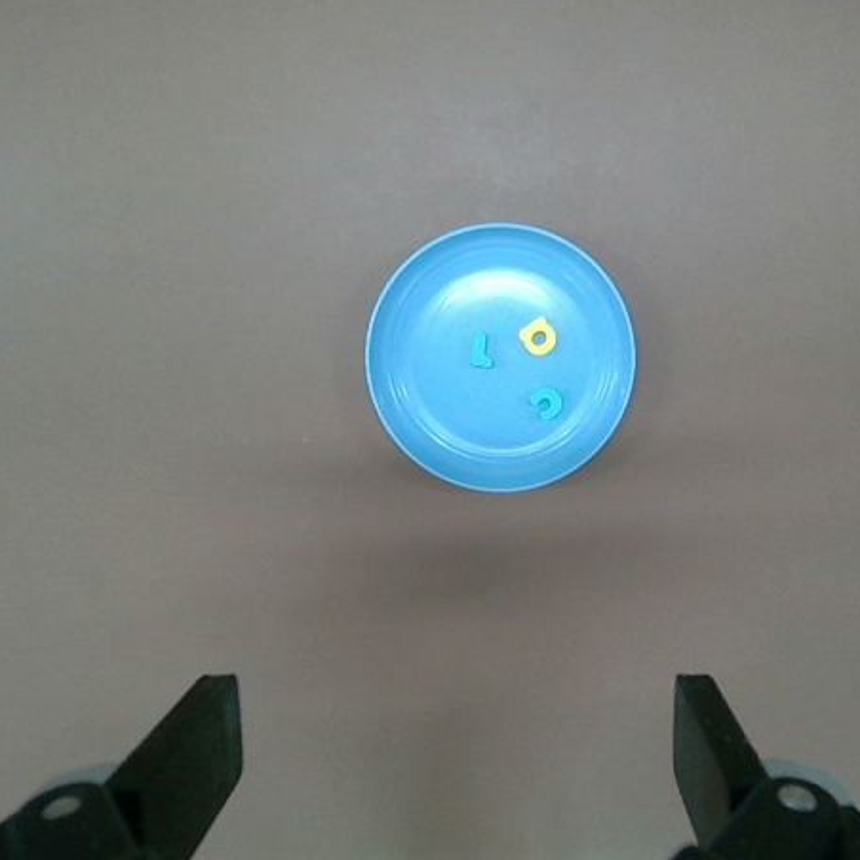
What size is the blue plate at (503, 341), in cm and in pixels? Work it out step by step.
Physical span: about 19.7 cm
Edge pixels: (406, 452), (595, 264)
Span in pixels = sqrt((595 - 406)^2 + (452 - 264)^2) = 267 px
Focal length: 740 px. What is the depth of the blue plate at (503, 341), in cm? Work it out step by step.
Depth = focal length * physical span / span in pixels = 740 * 19.7 / 267 = 54.6 cm
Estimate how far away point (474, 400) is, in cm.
56.2
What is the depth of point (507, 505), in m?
0.583
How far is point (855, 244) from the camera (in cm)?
55.1
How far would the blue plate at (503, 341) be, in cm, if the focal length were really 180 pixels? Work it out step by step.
Depth = focal length * physical span / span in pixels = 180 * 19.7 / 267 = 13.3 cm
